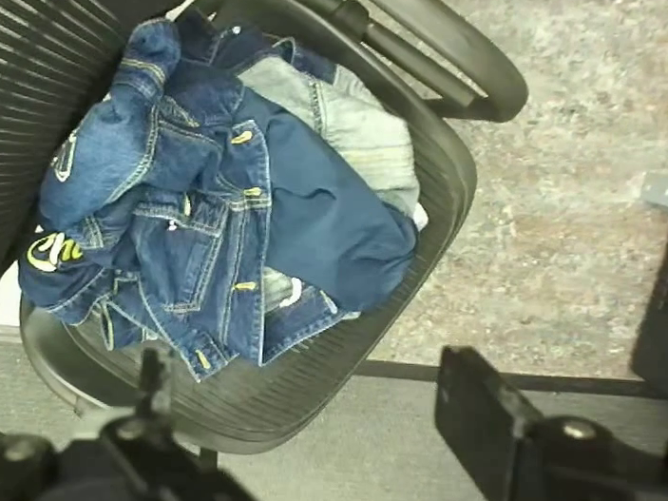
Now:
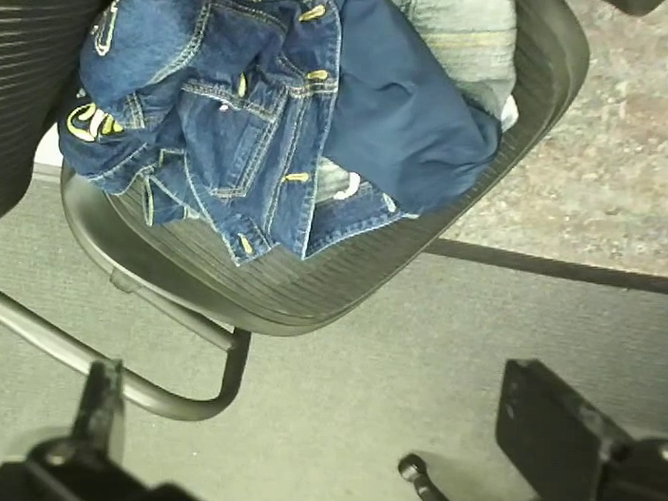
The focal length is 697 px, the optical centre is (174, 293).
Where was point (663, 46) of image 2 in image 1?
[533, 173]
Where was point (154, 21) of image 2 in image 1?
[110, 143]
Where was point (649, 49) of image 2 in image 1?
[522, 177]
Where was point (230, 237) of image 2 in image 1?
[188, 353]
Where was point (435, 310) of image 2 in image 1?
[386, 433]
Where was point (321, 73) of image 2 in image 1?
[255, 190]
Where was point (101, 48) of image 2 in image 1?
[62, 175]
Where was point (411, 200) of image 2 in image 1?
[350, 296]
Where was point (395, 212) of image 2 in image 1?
[337, 313]
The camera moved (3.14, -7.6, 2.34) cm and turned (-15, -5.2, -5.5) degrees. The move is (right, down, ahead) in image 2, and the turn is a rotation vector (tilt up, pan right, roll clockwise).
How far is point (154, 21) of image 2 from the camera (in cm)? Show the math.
In image 1: (110, 143)
Lens distortion: small
Corrected for the turn = (110, 143) rotated by (15, 5.2, 5.5) degrees = (196, -66)
Shift in y = -66 - 21 = -87 px
Pixels from centre = -66 - 293 = -359 px
Depth = (focal length · move down - pixels from centre · move ahead) / shift = (697 · (-7.6) - (-359) · 2.34) / (-87) = (-5297.2 - (-840.06)) / (-87) = -4457.14 / (-87) = 51.2 cm
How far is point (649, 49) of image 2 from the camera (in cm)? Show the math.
In image 1: (522, 177)
Lens distortion: small
Corrected for the turn = (522, 177) rotated by (15, 5.2, 5.5) degrees = (658, 7)
Shift in y = 7 - 49 = -42 px
Pixels from centre = 7 - 293 = -286 px
Depth = (focal length · move down - pixels from centre · move ahead) / shift = (697 · (-7.6) - (-286) · 2.34) / (-42) = (-5297.2 - (-669.24)) / (-42) = -4627.96 / (-42) = 110.2 cm
